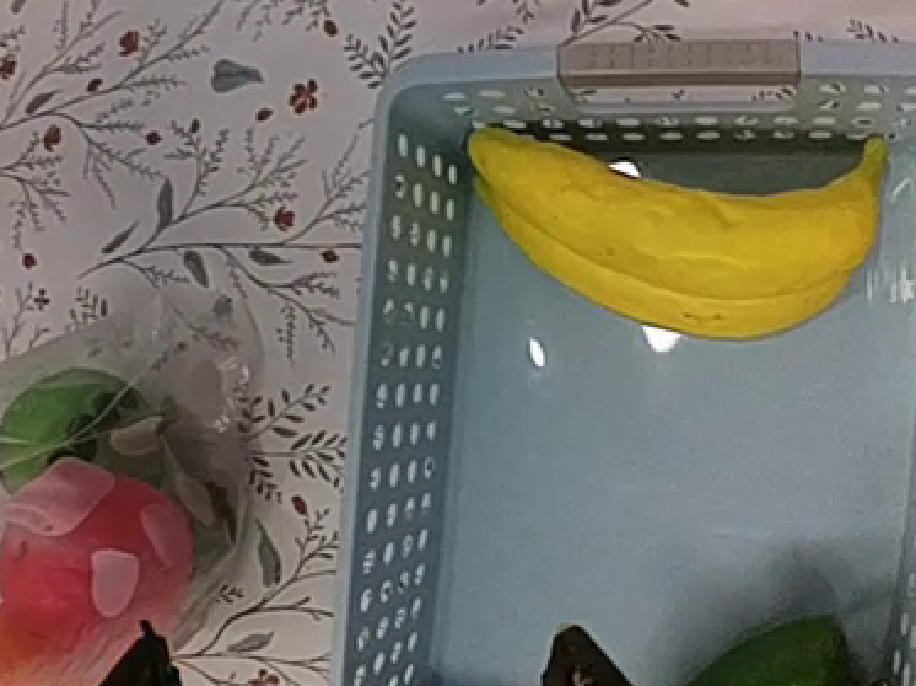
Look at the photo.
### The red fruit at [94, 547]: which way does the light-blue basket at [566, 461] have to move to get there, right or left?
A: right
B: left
B

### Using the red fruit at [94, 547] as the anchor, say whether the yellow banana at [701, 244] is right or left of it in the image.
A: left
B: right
B

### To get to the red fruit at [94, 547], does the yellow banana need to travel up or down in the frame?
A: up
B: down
B

